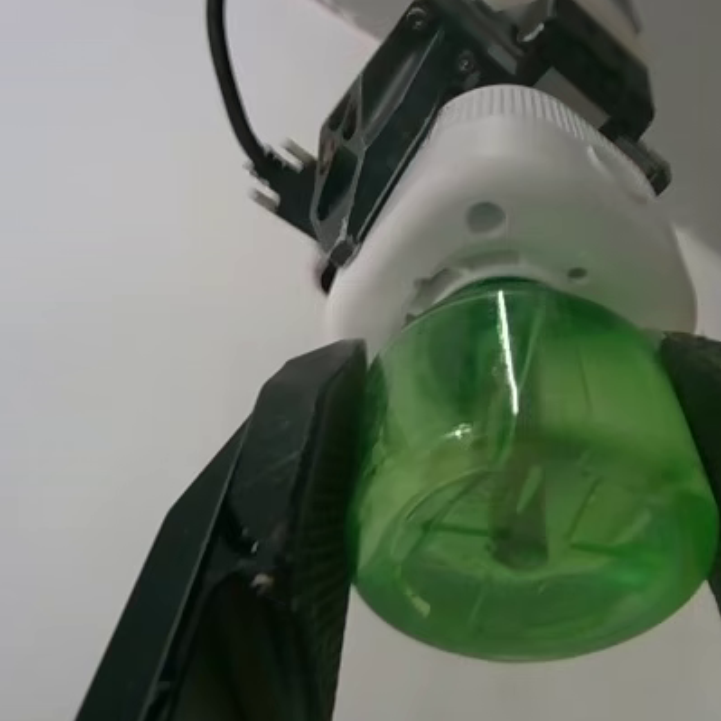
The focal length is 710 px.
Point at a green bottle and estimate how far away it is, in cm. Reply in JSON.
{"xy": [530, 477], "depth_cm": 7.4}
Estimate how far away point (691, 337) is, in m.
0.090
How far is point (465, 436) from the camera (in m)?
0.078
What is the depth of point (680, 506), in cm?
7.5
